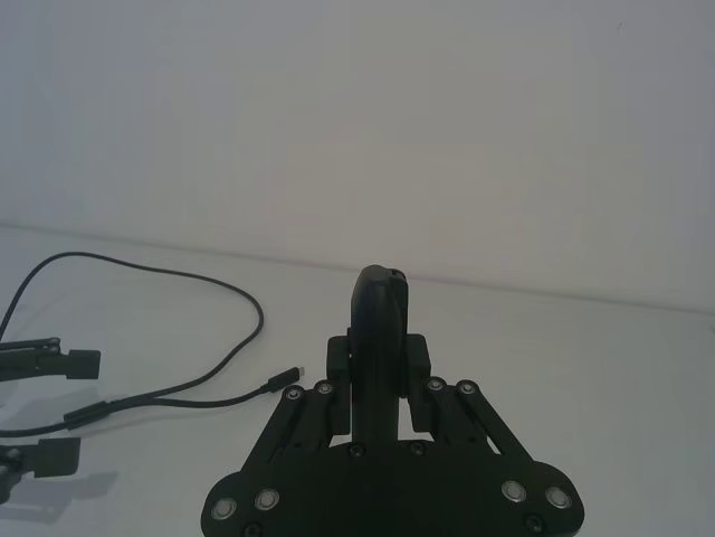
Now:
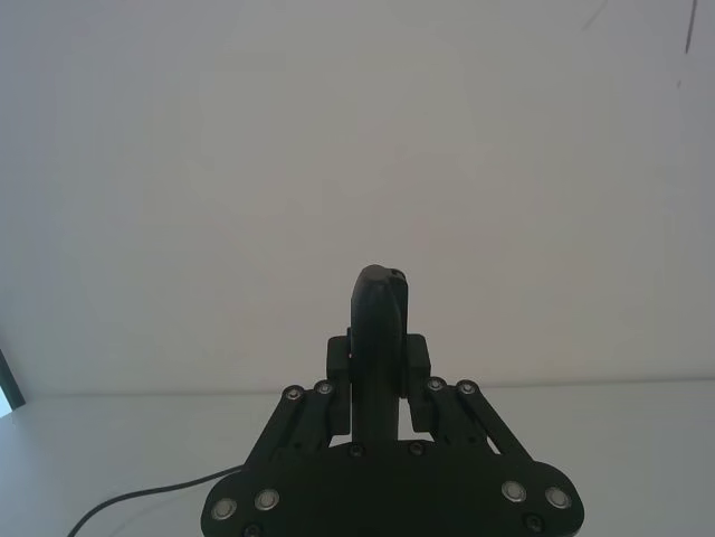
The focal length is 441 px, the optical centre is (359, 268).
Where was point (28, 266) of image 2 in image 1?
out of view
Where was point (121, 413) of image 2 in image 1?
[44, 239]
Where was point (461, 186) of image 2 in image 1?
[414, 77]
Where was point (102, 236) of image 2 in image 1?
[38, 46]
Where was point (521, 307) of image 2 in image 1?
[442, 206]
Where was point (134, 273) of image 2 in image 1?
[72, 97]
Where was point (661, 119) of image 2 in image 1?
[602, 53]
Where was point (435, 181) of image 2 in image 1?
[391, 66]
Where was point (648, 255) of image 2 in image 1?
[559, 180]
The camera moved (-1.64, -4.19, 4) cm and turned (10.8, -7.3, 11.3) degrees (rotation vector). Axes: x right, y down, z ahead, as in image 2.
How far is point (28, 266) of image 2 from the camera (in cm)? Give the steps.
Same point in image 1: out of view, so can't triangulate
Depth ~ 56.2 cm
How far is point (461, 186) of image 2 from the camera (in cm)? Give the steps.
Same point in image 1: (414, 77)
Lens distortion: small
With the camera's turn undone = (414, 77) rotated by (-10.8, 7.3, -11.3) degrees = (437, 154)
Shift in y = 154 - 186 = -32 px
Pixels from centre = 154 - 268 = -114 px
Depth = (focal length * move down - pixels from centre * move ahead) / shift = (441 * (-4.19) - (-114) * 4) / (-32) = (-1847.79 - (-456)) / (-32) = -1391.79 / (-32) = 43.5 cm
